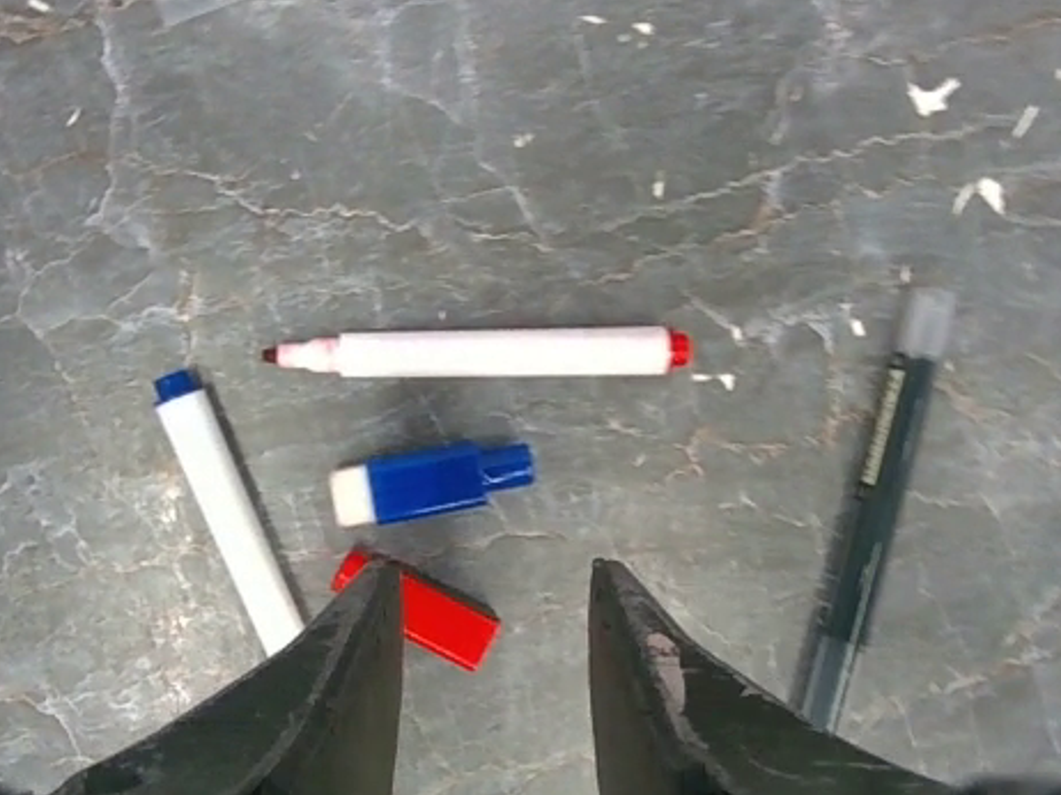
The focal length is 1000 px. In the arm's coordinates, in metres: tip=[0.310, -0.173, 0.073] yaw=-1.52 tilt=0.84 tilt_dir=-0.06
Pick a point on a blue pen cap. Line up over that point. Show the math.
Blue pen cap: pixel (439, 481)
Where the gripper would land: (461, 536)
Offset right in the picture ≈ -0.005 m
Offset up in the picture ≈ 0.012 m
Picture right, in the arm's axes = (cos(yaw), sin(yaw)) = (cos(-1.52), sin(-1.52)) = (0.051, -0.999)
Picture up, in the arm's axes = (-sin(yaw), cos(yaw)) = (0.999, 0.051)
Move = offset right × picture right + offset up × picture up = -0.005 × (0.051, -0.999) + 0.012 × (0.999, 0.051) = (0.012, 0.006) m
Target = tip + move = (0.310, -0.173) + (0.012, 0.006) = (0.322, -0.167) m
Distance to move = √(0.012² + 0.006²) = 0.013 m
Lined up already (within 0.02 m)? 0.013 < 0.02, so yes
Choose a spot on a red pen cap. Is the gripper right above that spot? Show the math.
Red pen cap: pixel (446, 621)
Where the gripper would land: (461, 536)
Offset right in the picture ≈ -0.005 m
Offset up in the picture ≈ -0.016 m
Picture right, in the arm's axes = (cos(yaw), sin(yaw)) = (cos(-1.52), sin(-1.52)) = (0.051, -0.999)
Picture up, in the arm's axes = (-sin(yaw), cos(yaw)) = (0.999, 0.051)
Move = offset right × picture right + offset up × picture up = -0.005 × (0.051, -0.999) + (-0.016) × (0.999, 0.051) = (-0.016, 0.004) m
Target = tip + move = (0.310, -0.173) + (-0.016, 0.004) = (0.294, -0.169) m
Distance to move = √((-0.016)² + 0.004²) = 0.016 m
Lined up (within 0.02 m)? 0.016 < 0.02, so yes
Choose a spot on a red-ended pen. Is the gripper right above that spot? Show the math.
Red-ended pen: pixel (623, 350)
Where the gripper would land: (461, 536)
Offset right in the picture ≈ 0.032 m
Offset up in the picture ≈ 0.038 m
Picture right, in the arm's axes = (cos(yaw), sin(yaw)) = (cos(-1.52), sin(-1.52)) = (0.051, -0.999)
Picture up, in the arm's axes = (-sin(yaw), cos(yaw)) = (0.999, 0.051)
Move = offset right × picture right + offset up × picture up = 0.032 × (0.051, -0.999) + 0.038 × (0.999, 0.051) = (0.040, -0.030) m
Target = tip + move = (0.310, -0.173) + (0.040, -0.030) = (0.350, -0.203) m
Distance to move = √(0.040² + (-0.030)²) = 0.050 m
Lined up (within 0.02 m)? 0.050 ≥ 0.02, so no
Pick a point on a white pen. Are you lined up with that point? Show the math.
White pen: pixel (184, 407)
Where the gripper would land: (461, 536)
Offset right in the picture ≈ -0.055 m
Offset up in the picture ≈ 0.027 m
Picture right, in the arm's axes = (cos(yaw), sin(yaw)) = (cos(-1.52), sin(-1.52)) = (0.051, -0.999)
Picture up, in the arm's axes = (-sin(yaw), cos(yaw)) = (0.999, 0.051)
Move = offset right × picture right + offset up × picture up = -0.055 × (0.051, -0.999) + 0.027 × (0.999, 0.051) = (0.024, 0.056) m
Target = tip + move = (0.310, -0.173) + (0.024, 0.056) = (0.334, -0.117) m
Distance to move = √(0.024² + 0.056²) = 0.061 m
Lined up (within 0.02 m)? 0.061 ≥ 0.02, so no
